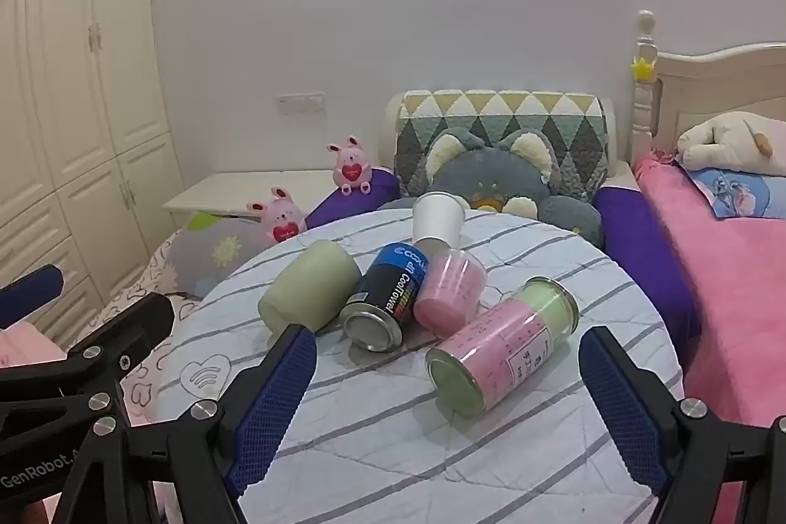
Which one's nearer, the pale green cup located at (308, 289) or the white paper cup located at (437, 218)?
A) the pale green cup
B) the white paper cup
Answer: A
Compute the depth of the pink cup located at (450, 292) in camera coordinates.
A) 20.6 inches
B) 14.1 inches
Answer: B
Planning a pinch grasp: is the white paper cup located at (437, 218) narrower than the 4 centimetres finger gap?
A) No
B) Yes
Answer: A
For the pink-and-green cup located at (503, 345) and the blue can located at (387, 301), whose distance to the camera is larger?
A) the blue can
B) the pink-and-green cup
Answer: A
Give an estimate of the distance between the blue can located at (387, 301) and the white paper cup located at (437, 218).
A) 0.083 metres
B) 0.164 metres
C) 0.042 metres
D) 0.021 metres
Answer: B
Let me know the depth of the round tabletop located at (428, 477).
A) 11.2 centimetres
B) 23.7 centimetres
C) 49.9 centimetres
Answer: B
